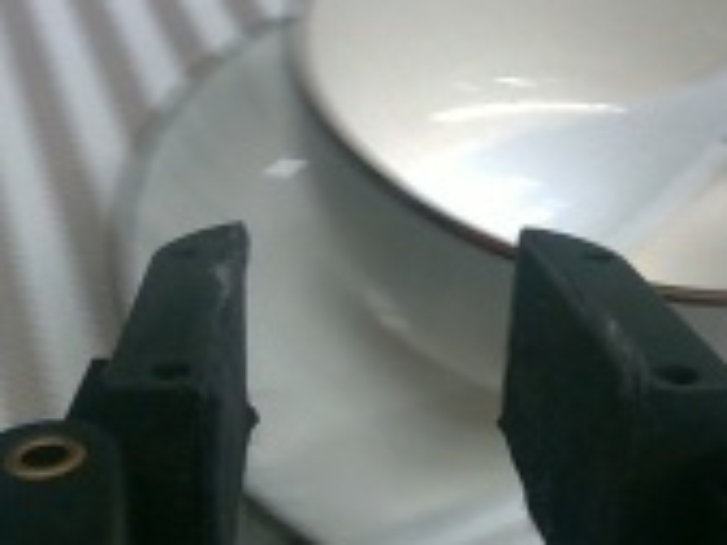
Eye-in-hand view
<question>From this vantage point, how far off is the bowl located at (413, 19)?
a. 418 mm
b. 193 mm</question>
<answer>b.</answer>
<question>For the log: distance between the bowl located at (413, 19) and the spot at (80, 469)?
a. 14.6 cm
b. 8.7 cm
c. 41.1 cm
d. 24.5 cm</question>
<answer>a.</answer>
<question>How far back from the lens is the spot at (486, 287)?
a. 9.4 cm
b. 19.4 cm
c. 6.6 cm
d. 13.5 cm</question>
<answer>d.</answer>
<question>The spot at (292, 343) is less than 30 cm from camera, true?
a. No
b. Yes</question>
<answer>b.</answer>
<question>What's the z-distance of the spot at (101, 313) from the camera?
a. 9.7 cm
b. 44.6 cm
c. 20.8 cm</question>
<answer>c.</answer>
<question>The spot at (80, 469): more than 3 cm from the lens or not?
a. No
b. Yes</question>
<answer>b.</answer>
